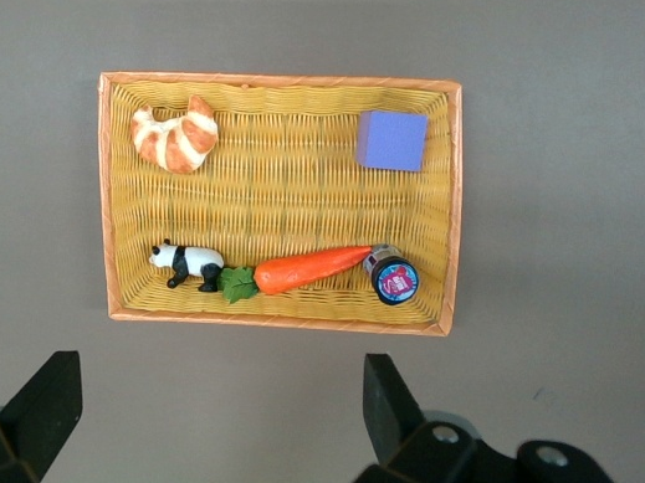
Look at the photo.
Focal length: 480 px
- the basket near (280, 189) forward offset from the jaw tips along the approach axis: 17 in
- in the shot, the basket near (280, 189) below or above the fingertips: above
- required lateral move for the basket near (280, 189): right
